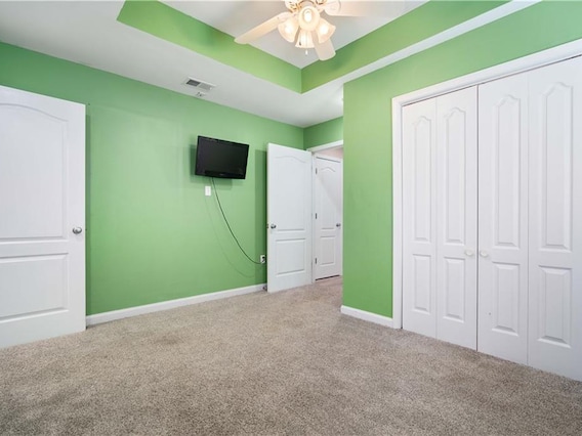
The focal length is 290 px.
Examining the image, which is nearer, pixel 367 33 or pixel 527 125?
pixel 527 125

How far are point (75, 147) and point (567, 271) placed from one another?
3965 millimetres

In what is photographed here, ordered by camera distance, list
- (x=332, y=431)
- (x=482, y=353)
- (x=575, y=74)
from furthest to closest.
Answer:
1. (x=482, y=353)
2. (x=575, y=74)
3. (x=332, y=431)

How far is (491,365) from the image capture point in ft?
6.73

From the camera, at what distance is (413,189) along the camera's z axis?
2.68m

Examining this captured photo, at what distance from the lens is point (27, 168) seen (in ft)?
8.11

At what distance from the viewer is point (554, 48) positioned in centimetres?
190

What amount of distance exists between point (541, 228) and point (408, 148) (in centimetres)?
119

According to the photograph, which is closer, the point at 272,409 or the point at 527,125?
the point at 272,409

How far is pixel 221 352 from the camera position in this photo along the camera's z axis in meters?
2.27

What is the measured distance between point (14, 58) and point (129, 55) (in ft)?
3.05

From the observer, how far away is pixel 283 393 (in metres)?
1.74

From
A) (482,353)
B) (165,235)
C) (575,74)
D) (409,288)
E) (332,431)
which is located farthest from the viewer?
(165,235)

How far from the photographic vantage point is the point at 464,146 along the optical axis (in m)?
2.37

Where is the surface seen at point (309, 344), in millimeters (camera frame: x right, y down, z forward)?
(159, 1048, 2418)

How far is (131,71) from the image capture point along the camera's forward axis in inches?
117

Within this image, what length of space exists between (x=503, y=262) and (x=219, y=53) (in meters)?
3.00

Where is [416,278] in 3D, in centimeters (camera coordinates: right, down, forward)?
(116, 56, 268)

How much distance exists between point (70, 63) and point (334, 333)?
3541 millimetres

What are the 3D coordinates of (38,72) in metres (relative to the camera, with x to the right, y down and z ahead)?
(-2.27, -1.31, 2.66)

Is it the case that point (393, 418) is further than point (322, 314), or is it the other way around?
point (322, 314)

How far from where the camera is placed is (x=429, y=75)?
2523mm

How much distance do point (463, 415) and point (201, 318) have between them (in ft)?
7.79
